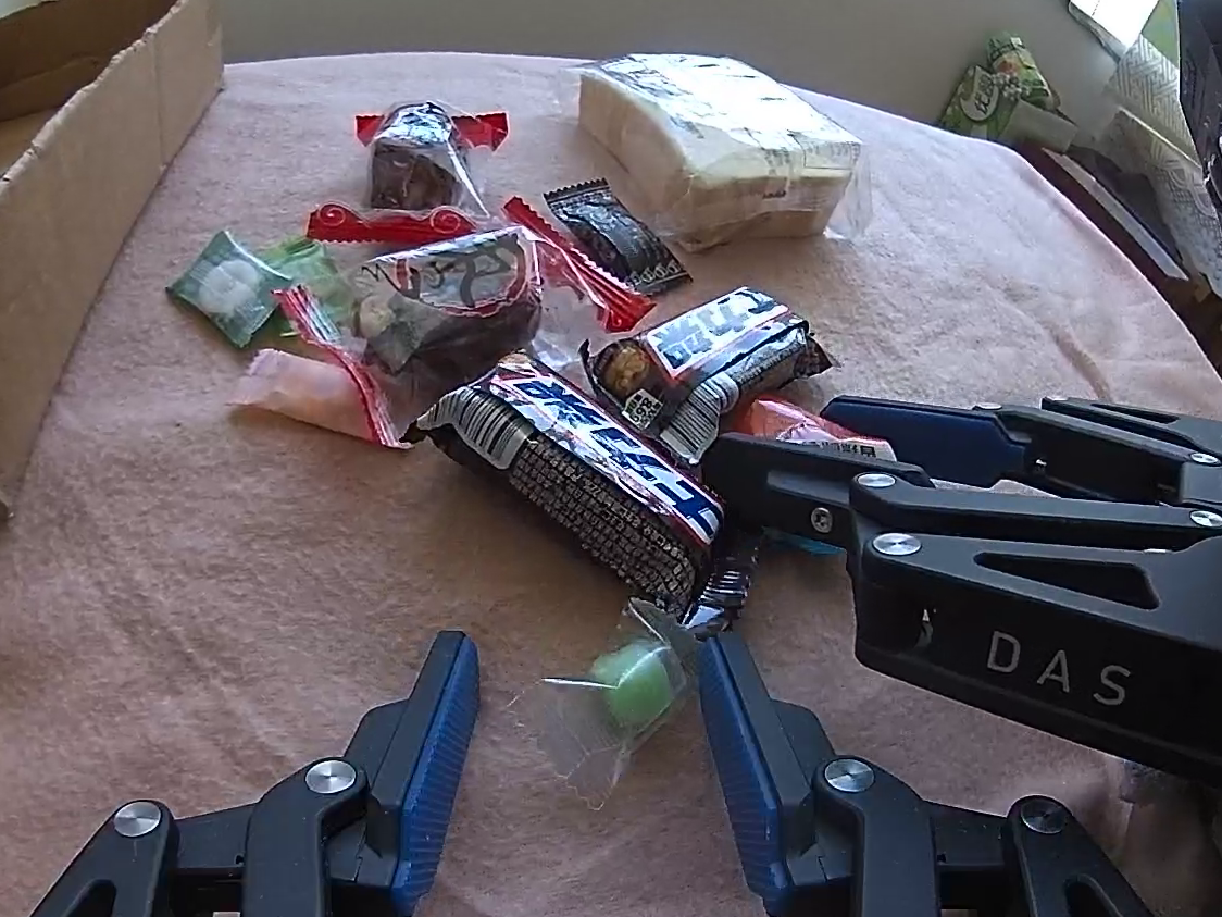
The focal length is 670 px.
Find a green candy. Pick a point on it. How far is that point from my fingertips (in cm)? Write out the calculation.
Where the fingertips would meet: pixel (589, 653), depth ≈ 13.1 cm
Green candy: pixel (635, 674), depth ≈ 11.8 cm
Ahead = object depth − fingertip depth = 11.8 − 13.1 = -1.3 cm
Right of the fingertips ≈ 0.8 cm
Down from the fingertips ≈ 0.1 cm
Distance = √(ahead² + right² + down²) = √((-1.3)² + 0.8² + 0.1²) = 1.5 cm
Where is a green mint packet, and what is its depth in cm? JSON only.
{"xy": [231, 286], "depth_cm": 16.1}
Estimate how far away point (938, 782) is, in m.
0.122
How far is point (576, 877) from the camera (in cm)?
10.1
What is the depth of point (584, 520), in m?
0.130
